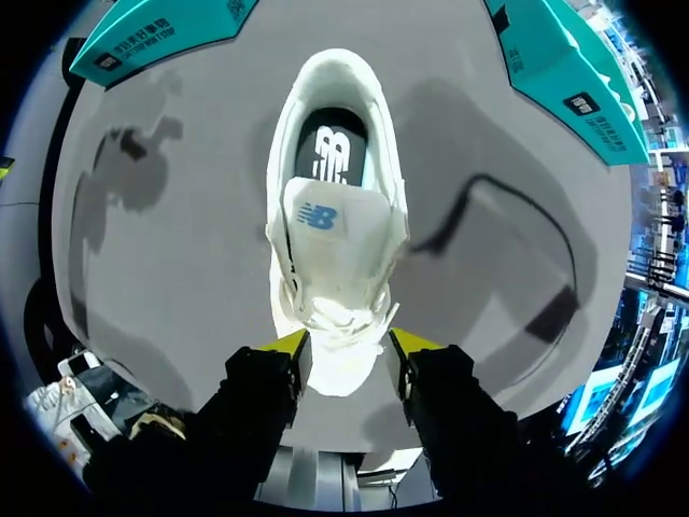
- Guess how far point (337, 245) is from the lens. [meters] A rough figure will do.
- Maybe 0.12 m.
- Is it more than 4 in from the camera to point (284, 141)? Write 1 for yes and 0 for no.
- 1
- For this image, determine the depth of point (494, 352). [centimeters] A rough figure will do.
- Depth: 25 cm.
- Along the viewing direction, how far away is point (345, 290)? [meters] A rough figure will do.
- Roughly 0.13 m from the viewpoint.
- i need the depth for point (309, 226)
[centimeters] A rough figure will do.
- Looks like 12 cm.
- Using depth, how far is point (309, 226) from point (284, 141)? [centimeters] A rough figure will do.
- They're about 6 cm apart.
